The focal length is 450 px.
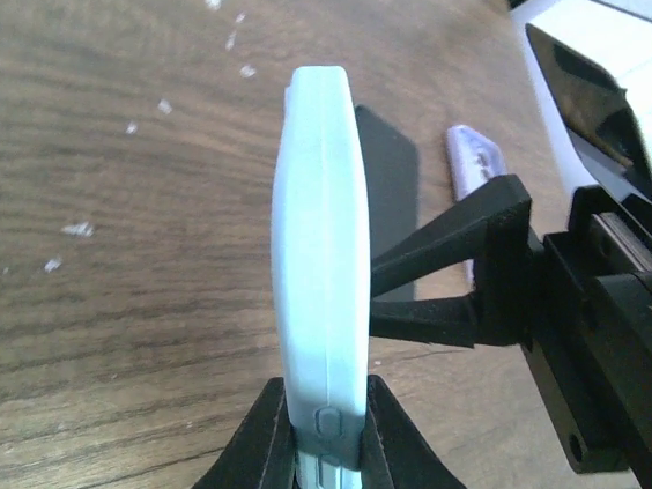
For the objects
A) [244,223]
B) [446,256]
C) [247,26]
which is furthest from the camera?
[247,26]

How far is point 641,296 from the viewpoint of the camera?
0.10m

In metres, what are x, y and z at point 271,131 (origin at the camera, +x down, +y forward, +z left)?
(-0.065, 0.258, 0.031)

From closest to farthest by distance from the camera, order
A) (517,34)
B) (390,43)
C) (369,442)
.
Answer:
1. (369,442)
2. (390,43)
3. (517,34)

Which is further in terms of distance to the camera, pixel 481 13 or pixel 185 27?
pixel 481 13

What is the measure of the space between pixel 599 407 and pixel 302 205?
11.7 cm

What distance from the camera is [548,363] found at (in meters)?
0.14

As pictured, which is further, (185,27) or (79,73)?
(185,27)

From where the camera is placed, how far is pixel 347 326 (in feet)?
0.21

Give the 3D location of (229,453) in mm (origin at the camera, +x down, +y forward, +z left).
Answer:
(29, 63, 13)

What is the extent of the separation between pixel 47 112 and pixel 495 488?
1.123ft

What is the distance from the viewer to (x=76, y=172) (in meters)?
0.18

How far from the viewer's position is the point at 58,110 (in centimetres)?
18.0

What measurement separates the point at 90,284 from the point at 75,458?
61mm

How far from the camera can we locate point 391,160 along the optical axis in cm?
31.6

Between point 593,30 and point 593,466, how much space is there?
0.11m

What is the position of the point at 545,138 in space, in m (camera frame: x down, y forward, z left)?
(-0.139, 0.588, -0.286)

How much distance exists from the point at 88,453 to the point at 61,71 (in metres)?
0.15

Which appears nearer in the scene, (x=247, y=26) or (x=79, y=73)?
(x=79, y=73)

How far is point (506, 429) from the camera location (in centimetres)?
33.9

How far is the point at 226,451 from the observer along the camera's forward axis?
0.06 meters

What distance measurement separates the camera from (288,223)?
62mm

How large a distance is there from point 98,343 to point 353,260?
142 mm
